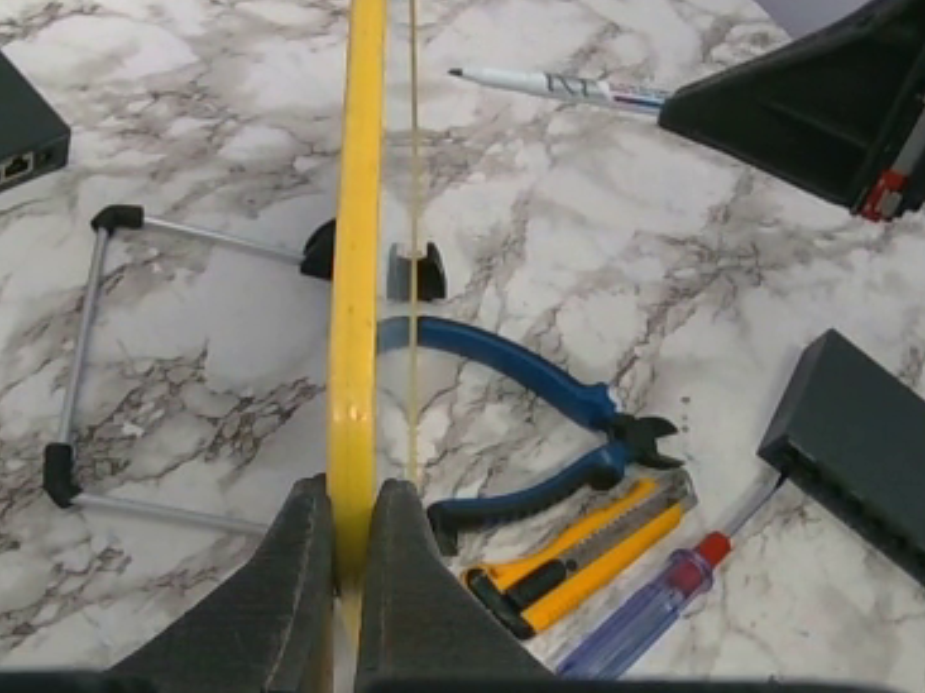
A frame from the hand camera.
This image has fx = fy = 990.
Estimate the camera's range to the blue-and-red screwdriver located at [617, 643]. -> 42.9 centimeters
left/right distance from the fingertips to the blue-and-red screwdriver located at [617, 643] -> Right 9.9 centimeters
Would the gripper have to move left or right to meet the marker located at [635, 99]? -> Right
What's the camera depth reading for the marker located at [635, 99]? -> 40.3 centimeters
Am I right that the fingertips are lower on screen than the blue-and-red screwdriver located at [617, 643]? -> No
